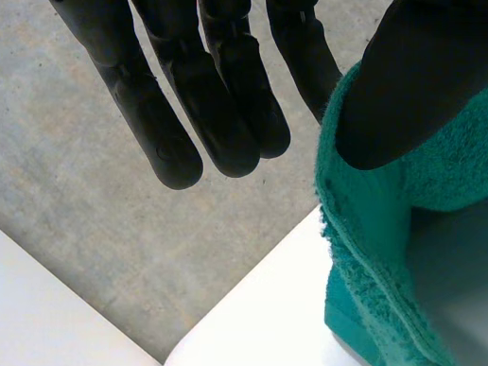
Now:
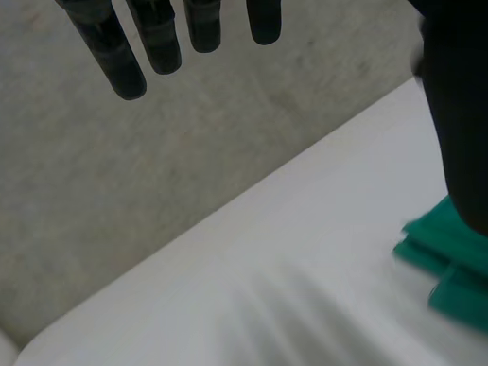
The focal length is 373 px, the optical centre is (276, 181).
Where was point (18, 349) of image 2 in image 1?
[161, 364]
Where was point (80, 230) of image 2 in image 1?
[192, 249]
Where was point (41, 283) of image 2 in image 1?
[168, 302]
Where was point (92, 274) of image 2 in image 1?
[209, 288]
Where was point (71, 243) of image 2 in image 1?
[187, 262]
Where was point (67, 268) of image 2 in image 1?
[187, 285]
